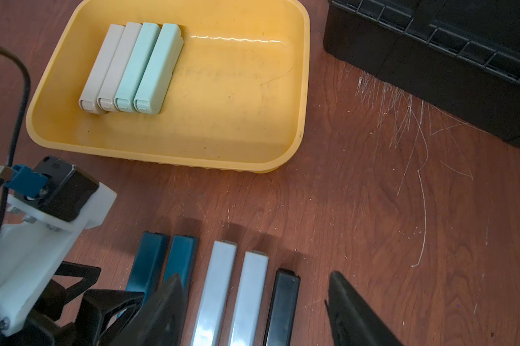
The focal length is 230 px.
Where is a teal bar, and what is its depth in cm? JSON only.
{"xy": [146, 41], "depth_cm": 35.9}
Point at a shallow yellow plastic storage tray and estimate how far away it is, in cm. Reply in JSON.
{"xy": [228, 122], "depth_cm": 34.6}
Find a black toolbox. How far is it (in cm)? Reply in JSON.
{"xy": [473, 31], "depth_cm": 23.2}
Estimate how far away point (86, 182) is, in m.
0.17
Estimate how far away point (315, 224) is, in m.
0.30
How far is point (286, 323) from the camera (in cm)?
23.3
